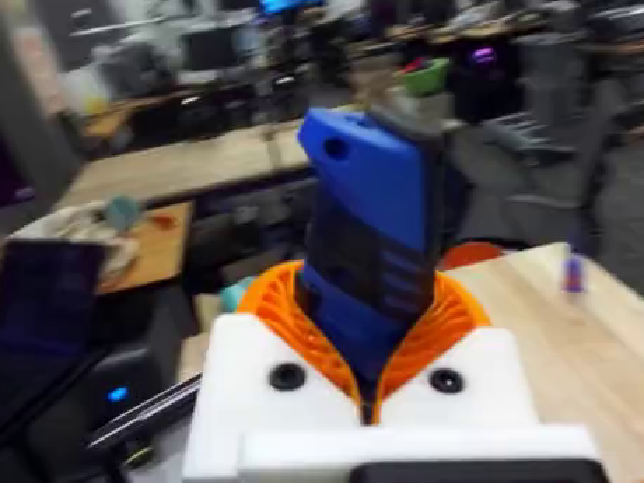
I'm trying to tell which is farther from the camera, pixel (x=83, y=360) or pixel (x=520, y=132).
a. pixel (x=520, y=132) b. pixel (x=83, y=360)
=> a.
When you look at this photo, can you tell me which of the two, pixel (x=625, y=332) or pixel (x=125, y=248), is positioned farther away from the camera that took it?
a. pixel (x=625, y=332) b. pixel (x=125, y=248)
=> b.
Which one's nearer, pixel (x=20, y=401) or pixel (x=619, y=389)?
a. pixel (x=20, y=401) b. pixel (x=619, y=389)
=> b.
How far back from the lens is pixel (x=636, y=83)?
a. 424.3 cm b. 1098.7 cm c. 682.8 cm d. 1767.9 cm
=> a.
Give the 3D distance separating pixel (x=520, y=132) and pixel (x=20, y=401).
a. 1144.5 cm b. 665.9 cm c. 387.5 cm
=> c.
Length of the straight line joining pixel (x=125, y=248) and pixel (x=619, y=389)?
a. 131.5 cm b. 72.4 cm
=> a.
